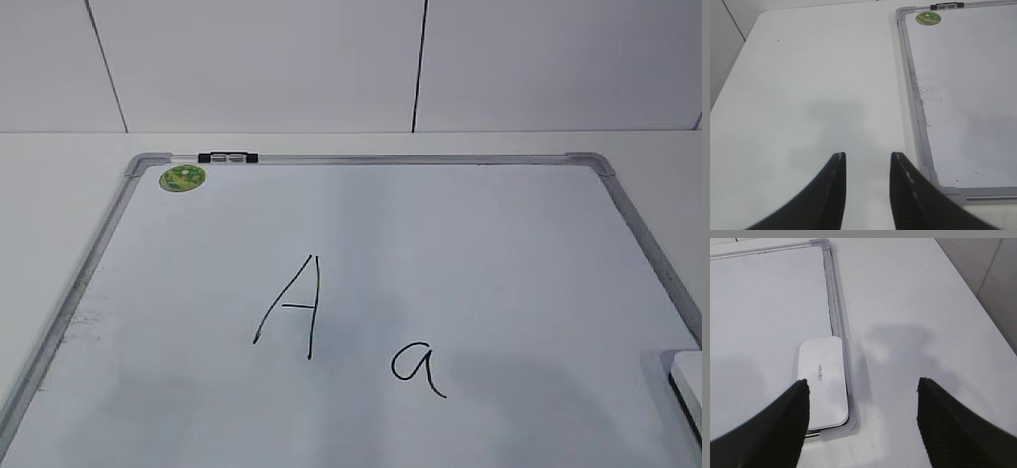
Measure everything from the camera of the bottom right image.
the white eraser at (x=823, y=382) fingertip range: 18.5 cm.
